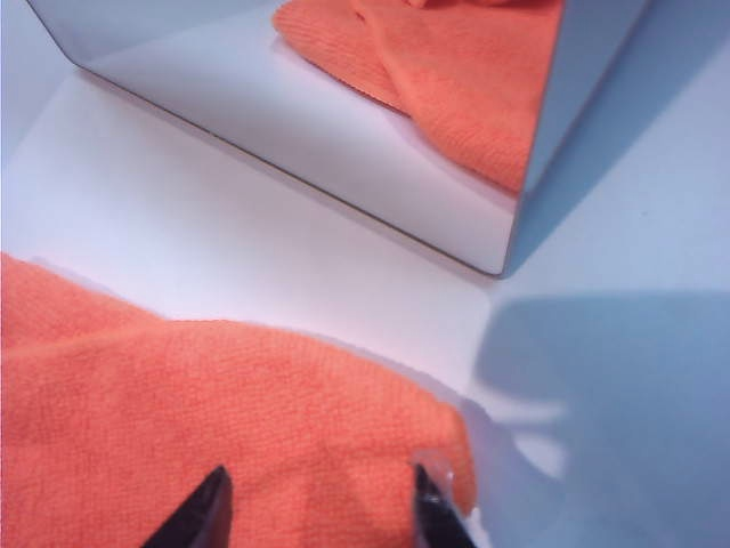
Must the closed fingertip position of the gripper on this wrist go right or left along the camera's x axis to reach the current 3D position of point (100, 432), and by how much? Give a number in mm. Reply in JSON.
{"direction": "left", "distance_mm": 70}

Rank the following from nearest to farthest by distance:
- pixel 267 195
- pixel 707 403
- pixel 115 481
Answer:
pixel 707 403 → pixel 115 481 → pixel 267 195

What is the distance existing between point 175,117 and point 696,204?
0.576 feet

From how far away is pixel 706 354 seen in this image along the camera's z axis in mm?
130

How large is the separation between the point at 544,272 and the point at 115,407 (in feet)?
0.426

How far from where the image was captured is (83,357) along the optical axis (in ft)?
0.518

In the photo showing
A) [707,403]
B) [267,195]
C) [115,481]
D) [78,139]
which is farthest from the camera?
[78,139]

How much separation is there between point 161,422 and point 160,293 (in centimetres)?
4.7

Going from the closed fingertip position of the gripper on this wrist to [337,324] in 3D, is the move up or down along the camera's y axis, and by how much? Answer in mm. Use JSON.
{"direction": "up", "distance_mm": 21}

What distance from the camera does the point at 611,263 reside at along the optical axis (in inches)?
5.58

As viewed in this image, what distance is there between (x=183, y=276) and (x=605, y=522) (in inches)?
5.61

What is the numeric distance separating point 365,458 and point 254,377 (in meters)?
0.039

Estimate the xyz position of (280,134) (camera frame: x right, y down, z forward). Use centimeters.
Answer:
(-3.2, -4.8, 18.0)

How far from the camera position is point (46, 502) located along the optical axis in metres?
0.149

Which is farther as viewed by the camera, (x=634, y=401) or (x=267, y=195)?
(x=267, y=195)

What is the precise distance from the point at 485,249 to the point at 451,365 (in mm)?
35

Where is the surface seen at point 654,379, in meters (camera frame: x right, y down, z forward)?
(0.071, 0.027, 0.132)

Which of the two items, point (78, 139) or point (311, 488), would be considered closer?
point (311, 488)

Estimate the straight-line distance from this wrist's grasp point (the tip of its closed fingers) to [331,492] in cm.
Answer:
3.5

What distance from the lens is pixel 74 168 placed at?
0.202 metres

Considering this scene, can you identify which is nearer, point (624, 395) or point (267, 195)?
point (624, 395)

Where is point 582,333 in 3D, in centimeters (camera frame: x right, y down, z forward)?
(5.6, 1.6, 13.9)

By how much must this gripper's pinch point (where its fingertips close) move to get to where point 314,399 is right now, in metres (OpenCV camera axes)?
(-0.006, -0.004, 0.040)

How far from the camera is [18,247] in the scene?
0.197 metres

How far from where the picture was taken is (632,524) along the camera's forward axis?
0.408 feet

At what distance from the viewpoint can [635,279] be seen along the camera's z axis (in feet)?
0.456

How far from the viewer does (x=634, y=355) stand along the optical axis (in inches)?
5.28
